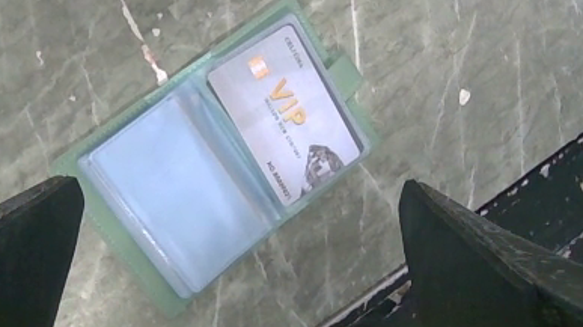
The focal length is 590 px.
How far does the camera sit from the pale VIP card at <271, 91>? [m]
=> 0.318 metres.
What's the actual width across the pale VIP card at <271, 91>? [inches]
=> 2.1 inches.
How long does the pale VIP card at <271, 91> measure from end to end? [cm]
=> 8.8 centimetres.
